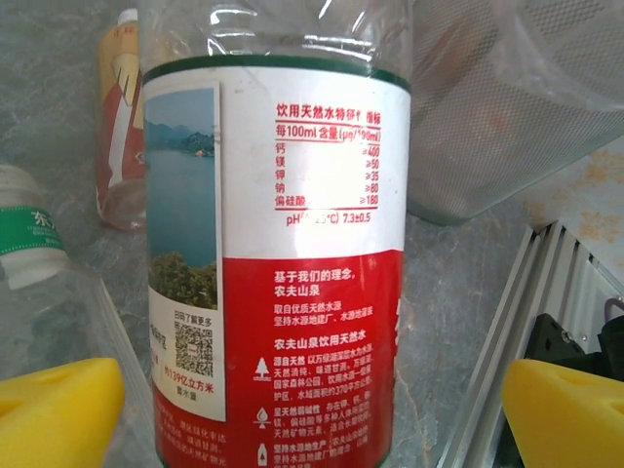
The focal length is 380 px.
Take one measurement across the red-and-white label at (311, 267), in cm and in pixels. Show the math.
Physical span ~ 5.5 cm
Edge pixels: (152, 267), (401, 267)
Apparent span = 401 - 152 = 249 px
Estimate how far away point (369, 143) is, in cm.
7.6
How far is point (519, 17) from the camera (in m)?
0.256
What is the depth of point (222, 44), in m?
0.070
